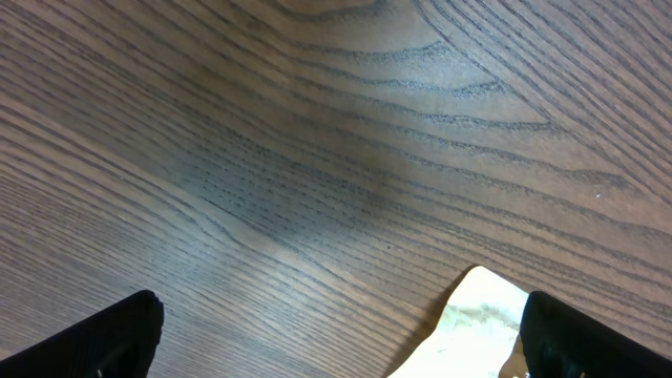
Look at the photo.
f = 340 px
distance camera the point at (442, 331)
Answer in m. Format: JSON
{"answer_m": 0.203}
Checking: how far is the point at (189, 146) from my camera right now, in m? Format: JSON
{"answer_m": 0.165}
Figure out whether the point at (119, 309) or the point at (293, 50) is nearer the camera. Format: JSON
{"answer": "point at (119, 309)"}
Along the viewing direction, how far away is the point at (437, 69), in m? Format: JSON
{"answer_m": 0.151}
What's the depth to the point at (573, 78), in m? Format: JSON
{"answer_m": 0.152}
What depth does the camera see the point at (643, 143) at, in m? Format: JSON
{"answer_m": 0.164}
